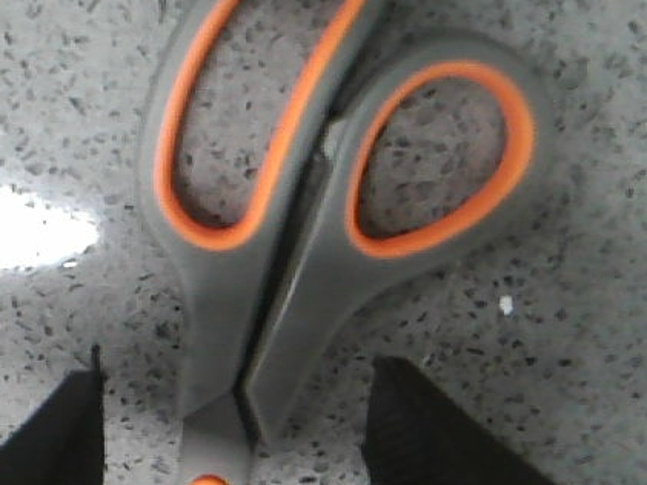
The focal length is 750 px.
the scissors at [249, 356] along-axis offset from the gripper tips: 0.04 m.
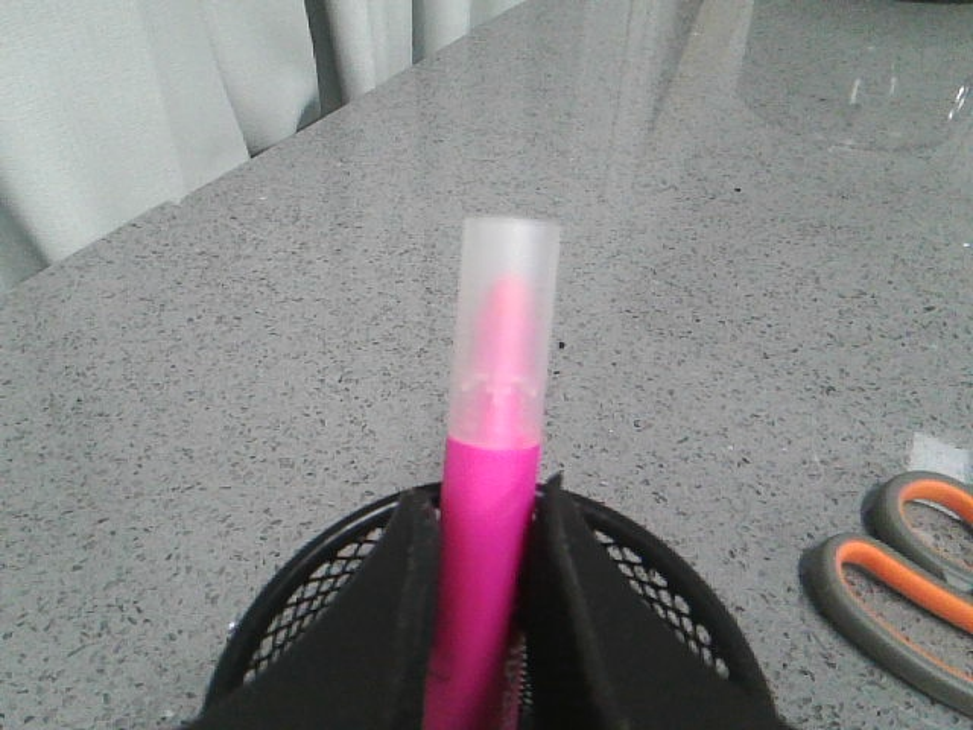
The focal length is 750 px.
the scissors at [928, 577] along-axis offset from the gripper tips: 0.09 m.
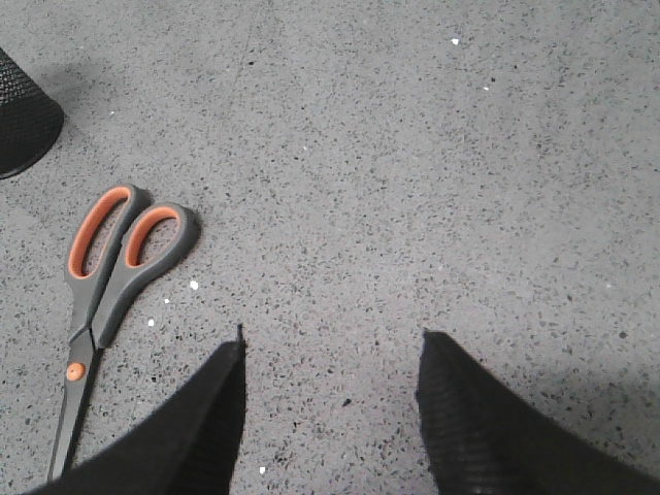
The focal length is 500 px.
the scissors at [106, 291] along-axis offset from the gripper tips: 0.17 m.
